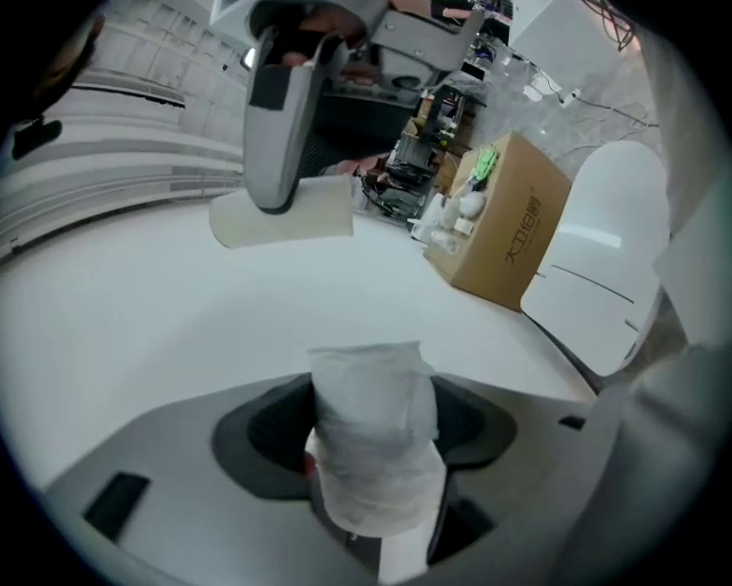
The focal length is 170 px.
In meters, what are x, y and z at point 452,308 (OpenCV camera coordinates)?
(0.291, 0.065, 0.560)

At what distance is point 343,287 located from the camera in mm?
461

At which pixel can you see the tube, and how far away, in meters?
[287,218], 0.093 meters

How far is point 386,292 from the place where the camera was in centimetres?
51.7

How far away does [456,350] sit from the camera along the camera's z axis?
14.18 inches

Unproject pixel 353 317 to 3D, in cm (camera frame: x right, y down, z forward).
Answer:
(-3.1, 5.9, 36.1)

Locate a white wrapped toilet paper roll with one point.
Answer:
(372, 440)

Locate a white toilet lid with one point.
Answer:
(606, 264)

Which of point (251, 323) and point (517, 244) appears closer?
point (251, 323)

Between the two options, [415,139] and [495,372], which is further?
[415,139]

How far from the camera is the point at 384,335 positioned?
338 millimetres

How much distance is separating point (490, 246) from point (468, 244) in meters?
0.10

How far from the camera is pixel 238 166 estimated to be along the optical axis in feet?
3.80

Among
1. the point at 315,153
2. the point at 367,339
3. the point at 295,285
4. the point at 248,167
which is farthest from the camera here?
the point at 295,285

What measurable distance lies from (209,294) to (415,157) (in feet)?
14.04

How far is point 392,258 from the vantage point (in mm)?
919

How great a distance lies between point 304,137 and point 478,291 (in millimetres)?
917

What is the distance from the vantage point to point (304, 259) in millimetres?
553

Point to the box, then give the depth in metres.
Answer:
(503, 223), 0.631 metres

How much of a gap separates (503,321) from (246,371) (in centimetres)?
84.2

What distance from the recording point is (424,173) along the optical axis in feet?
11.09
